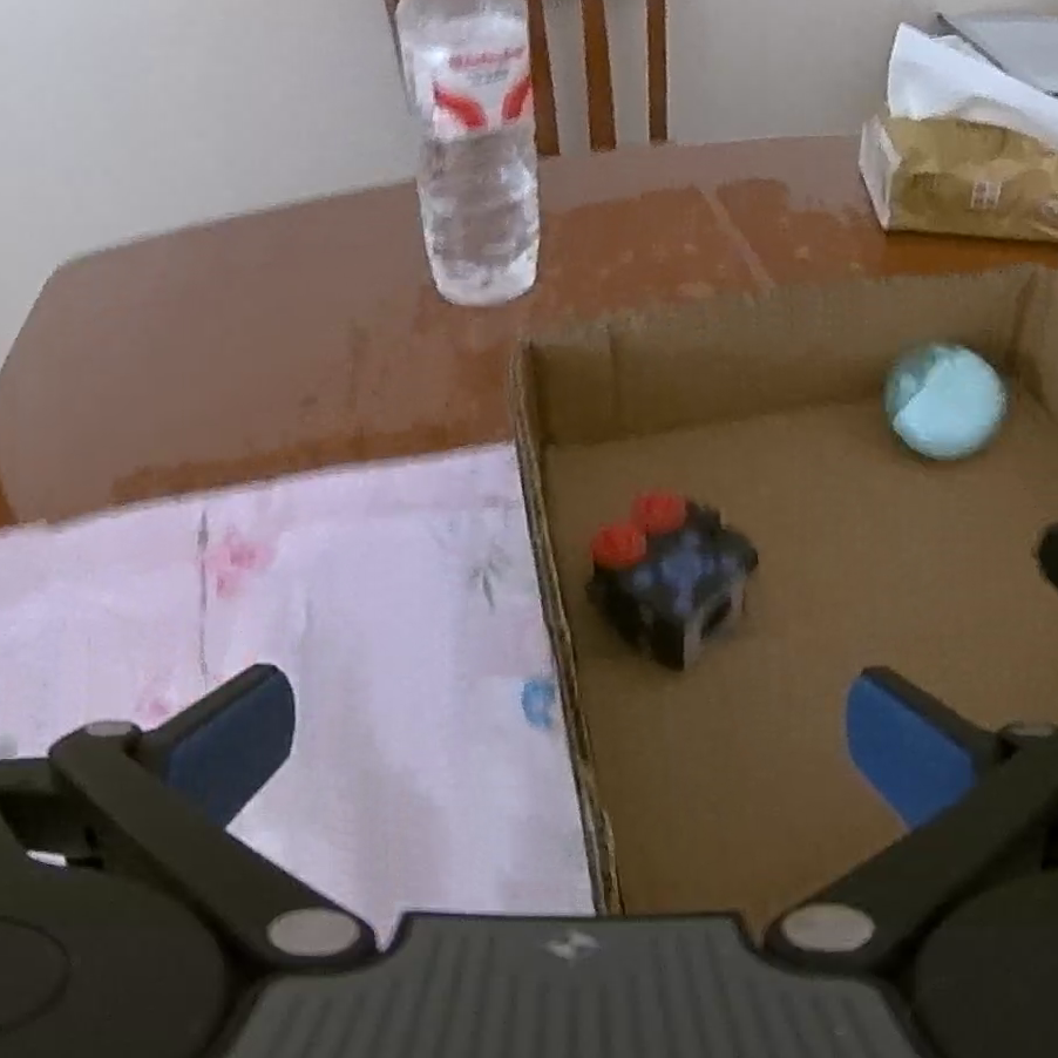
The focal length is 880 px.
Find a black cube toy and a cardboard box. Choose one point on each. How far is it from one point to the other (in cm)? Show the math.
Black cube toy: pixel (669, 582), depth ≈ 27.8 cm
Cardboard box: pixel (720, 788), depth ≈ 26.0 cm
Offset in the image plane ≈ 6.6 cm
Depth offset = 27.8 - 26.0 = 1.8 cm
Straight-line distance = √(offset in the image plane² + depth offset²) = √(6.6² + 1.8²) = 6.8 cm
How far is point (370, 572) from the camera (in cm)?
34.2
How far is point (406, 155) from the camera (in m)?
1.213
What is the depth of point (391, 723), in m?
0.296
